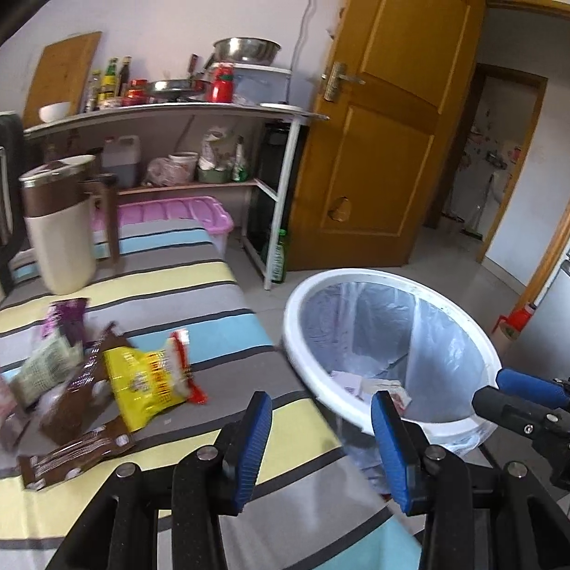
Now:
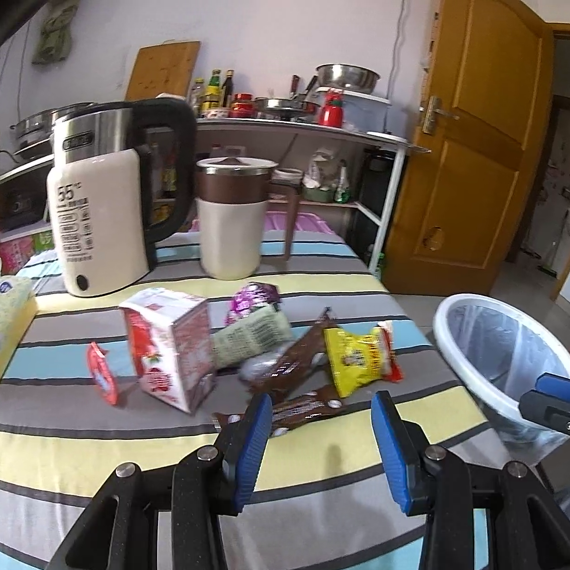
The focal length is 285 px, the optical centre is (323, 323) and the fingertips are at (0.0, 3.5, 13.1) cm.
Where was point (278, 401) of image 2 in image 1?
[71, 439]
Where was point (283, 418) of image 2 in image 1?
[72, 459]
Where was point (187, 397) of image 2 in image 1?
out of view
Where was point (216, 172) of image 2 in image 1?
[34, 184]
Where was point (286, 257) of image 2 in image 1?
[117, 258]
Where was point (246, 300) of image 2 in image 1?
[49, 323]
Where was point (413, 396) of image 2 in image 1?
[224, 422]
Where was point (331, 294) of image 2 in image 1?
[159, 294]
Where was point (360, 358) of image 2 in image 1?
[145, 383]
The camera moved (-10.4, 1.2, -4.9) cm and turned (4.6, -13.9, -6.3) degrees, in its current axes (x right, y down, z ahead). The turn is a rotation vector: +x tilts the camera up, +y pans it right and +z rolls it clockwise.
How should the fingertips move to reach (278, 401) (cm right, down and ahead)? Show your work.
Same point in image 1: (71, 439)
Lens distortion: too large to triangulate
Estimated depth ≈ 19.3 cm
Right of the camera ≈ -3.1 cm
Down from the camera ≈ 5.5 cm
From the fingertips = (right, down, depth) - fingertips = (-3.1, 5.5, 19.3) - (0.0, 3.5, 13.1) = (-3.1, 2.0, 6.2) cm
Would the fingertips close on that exact spot? no
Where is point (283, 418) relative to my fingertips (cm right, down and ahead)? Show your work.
Same point in image 1: (72, 459)
Lens distortion: too large to triangulate
Estimated depth ≈ 18.2 cm
Right of the camera ≈ -2.7 cm
Down from the camera ≈ 6.3 cm
From the fingertips = (right, down, depth) - fingertips = (-2.7, 6.3, 18.2) - (0.0, 3.5, 13.1) = (-2.7, 2.8, 5.1) cm
Would the fingertips close on that exact spot? no
